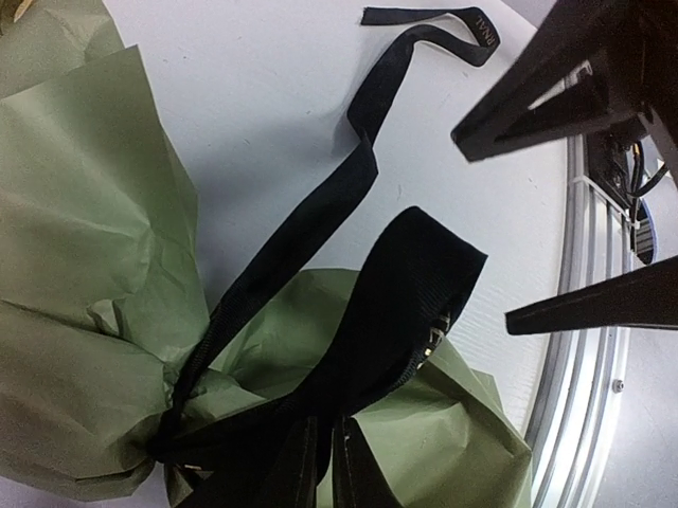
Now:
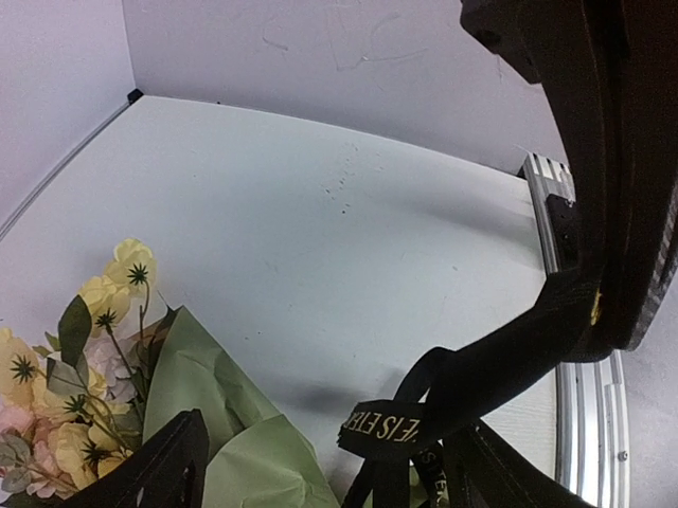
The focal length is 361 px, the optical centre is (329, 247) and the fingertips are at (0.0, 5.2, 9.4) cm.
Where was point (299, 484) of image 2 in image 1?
[141, 232]
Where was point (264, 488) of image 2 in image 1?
[61, 203]
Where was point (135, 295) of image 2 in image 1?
out of view
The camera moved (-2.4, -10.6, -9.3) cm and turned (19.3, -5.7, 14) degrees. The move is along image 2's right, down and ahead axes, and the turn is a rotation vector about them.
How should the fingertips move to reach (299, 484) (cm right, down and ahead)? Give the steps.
Match in image 1: (141, 232)
Lens distortion: large, but it has little effect on this depth
Corrected for the turn = (141, 232) rotated by (-19.3, 5.7, -14) degrees = (191, 397)
Disparity in x = 191 - 299 = -108 px
Pixels from centre = 191 - 329 = -138 px
Depth = (focal length * move right - pixels from centre * move ahead) / disparity = (361 * (-2.4) - (-138) * (-9.3)) / (-108) = (-866.4 - 1283.4) / (-108) = -2149.8 / (-108) = 19.9 cm
Right of the camera: about -2.0 cm
Down from the camera: about 15.3 cm
Offset = (right, down, depth) - fingertips = (-2.0, 15.3, 19.9) - (0.0, 5.2, 9.4) = (-2.0, 10.1, 10.5) cm
If I closed now, would that point be between the fingertips? no
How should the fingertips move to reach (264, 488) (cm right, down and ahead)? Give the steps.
Match in image 1: (61, 203)
Lens distortion: too large to triangulate
Depth: about 17.0 cm
Right of the camera: about -3.7 cm
Down from the camera: about 13.6 cm
Offset = (right, down, depth) - fingertips = (-3.7, 13.6, 17.0) - (0.0, 5.2, 9.4) = (-3.7, 8.4, 7.6) cm
If I closed now, would that point be between the fingertips? no
